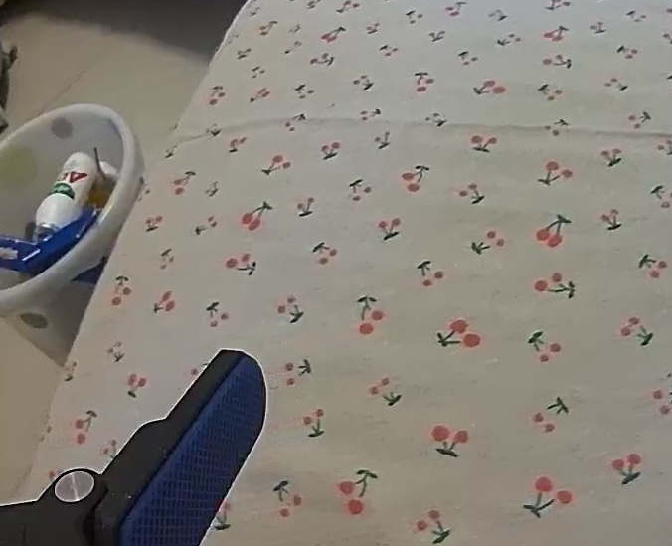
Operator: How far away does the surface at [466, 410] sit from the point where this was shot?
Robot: About 0.230m
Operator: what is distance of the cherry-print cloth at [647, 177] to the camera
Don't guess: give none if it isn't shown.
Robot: About 0.263m
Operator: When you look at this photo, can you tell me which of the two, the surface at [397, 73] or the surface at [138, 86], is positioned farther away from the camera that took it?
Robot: The surface at [138, 86]
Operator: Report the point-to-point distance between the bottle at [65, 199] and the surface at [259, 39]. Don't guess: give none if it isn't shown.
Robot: About 0.195m
